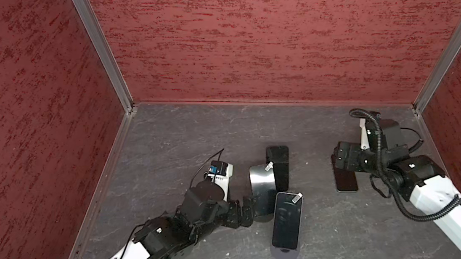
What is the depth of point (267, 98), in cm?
125.1
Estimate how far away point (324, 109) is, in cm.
122.6
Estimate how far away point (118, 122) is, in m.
1.21
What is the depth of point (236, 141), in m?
1.12
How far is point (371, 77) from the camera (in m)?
1.16
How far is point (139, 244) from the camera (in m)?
0.52
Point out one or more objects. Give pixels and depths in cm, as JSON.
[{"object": "purple phone stand", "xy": [285, 255], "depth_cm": 86.0}, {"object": "black phone on rear stand", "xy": [279, 156], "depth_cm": 93.8}, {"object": "silver-backed phone on black stand", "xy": [262, 181], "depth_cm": 89.1}]
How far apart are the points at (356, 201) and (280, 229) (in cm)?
30.4
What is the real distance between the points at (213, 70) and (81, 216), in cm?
65.5
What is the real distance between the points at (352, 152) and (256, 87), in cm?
57.5
